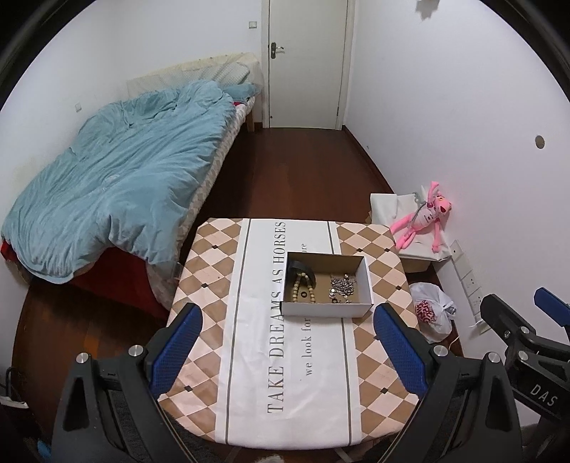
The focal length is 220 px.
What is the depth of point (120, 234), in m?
0.421
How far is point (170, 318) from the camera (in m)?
0.418
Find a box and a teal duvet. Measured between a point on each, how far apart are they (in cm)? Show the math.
Box: pixel (325, 266), depth ≈ 48.9 cm
Teal duvet: pixel (129, 176), depth ≈ 49.5 cm
Difference in the image plane ≈ 59.8 cm
Depth difference = 49.5 − 48.9 = 0.6 cm
Total distance = √(difference in the image plane² + depth difference²) = √(59.8² + 0.6²) = 59.8 cm
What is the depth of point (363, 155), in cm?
181.2
